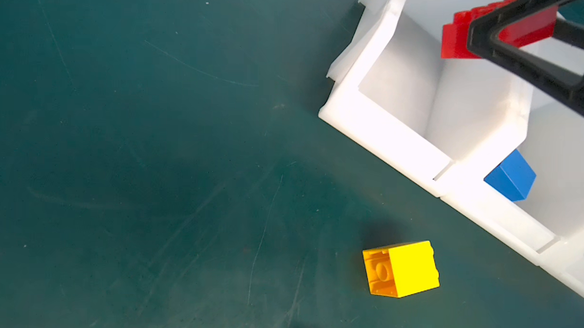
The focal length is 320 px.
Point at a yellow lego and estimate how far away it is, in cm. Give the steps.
Pixel: (400, 267)
Opposite edges: (367, 276), (434, 264)
Size in pixels = √((434 - 367)² + (276 - 264)²) = 68 px
Physical size ≈ 4.9 cm
Distance from the camera = focal length · physical size / size in pixels = 320 · 4.9 / 68 = 23.1 cm
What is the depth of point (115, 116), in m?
0.207
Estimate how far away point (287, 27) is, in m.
0.269
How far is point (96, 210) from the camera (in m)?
0.193
